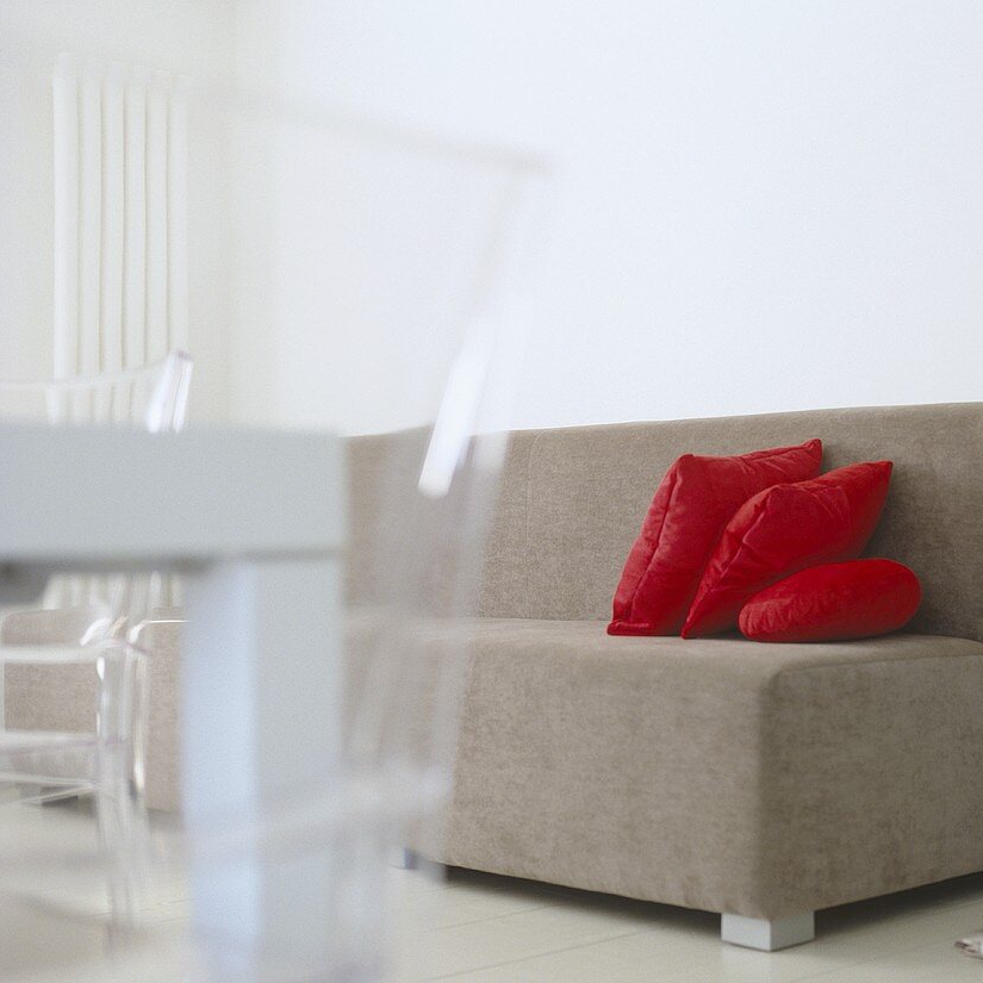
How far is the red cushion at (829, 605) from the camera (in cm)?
259.2
